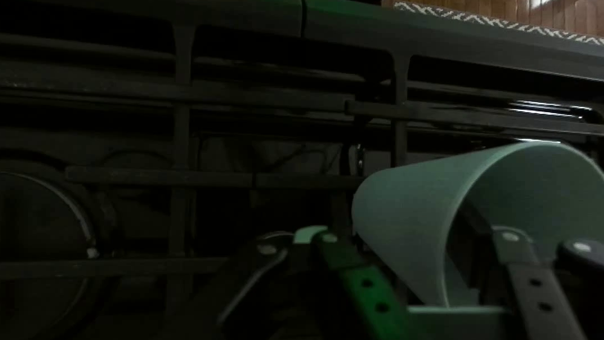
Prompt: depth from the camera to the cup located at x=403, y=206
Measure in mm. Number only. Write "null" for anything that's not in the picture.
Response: 190

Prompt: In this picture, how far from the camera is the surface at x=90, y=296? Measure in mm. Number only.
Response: 270

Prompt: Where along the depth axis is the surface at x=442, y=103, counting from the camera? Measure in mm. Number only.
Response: 341

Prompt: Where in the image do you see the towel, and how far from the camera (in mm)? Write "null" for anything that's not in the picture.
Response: null

